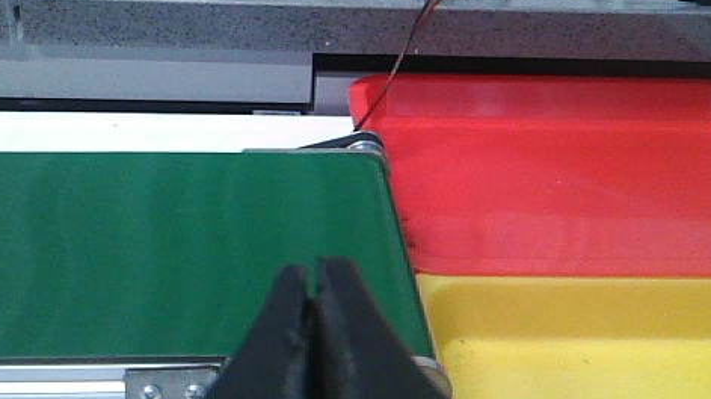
<question>How much further along its pointing direction must the tool tip go to reach the level of the yellow tray at column 643, row 387?</question>
<answer>182 millimetres</answer>
<question>left or right for the yellow tray at column 643, row 387</question>
<answer>right</answer>
<question>left or right of the gripper, the red plastic tray at column 527, row 176?</question>
<answer>right</answer>
<question>The red plastic tray at column 527, row 176: how far in front of the fingers, along the direction the hand points?</question>
<answer>378 millimetres</answer>
